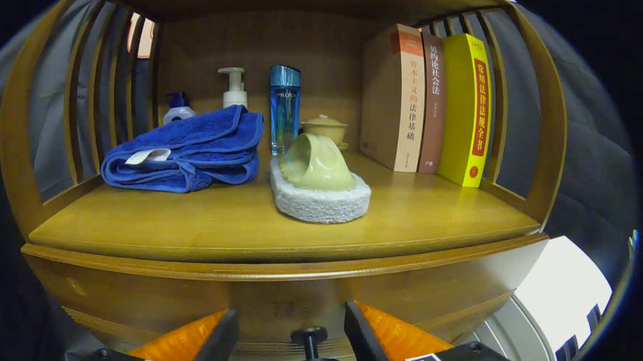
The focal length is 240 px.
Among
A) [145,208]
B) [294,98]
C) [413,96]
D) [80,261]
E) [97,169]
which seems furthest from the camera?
[294,98]

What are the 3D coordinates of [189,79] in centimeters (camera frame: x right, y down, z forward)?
(-24.9, -24.9, 39.6)

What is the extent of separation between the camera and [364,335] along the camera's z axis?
0.09 m

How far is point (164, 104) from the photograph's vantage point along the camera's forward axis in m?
0.40

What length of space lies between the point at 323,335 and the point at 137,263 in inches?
5.30

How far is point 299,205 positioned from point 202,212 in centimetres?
8.1

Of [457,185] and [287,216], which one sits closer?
[287,216]

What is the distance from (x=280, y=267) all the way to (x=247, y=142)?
17.8cm

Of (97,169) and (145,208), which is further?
(97,169)

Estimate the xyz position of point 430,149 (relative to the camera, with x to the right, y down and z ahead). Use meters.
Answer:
(0.173, -0.062, 0.354)

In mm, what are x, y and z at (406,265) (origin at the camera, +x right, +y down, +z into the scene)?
(54, 57, 134)

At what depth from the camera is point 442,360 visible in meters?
0.06

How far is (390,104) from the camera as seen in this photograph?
359 mm

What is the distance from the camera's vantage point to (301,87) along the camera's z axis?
0.45 meters

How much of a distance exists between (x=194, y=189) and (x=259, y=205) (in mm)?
78

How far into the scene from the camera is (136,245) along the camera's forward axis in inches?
4.75

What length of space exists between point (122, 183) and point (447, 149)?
0.45 meters

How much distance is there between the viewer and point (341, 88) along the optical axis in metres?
0.47

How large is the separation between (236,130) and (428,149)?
28.0 cm

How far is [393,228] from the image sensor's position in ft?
0.58

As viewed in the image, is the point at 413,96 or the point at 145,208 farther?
the point at 413,96

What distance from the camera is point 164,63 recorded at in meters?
0.37

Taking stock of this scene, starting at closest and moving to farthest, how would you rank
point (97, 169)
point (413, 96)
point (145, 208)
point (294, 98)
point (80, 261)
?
point (80, 261) → point (145, 208) → point (97, 169) → point (413, 96) → point (294, 98)
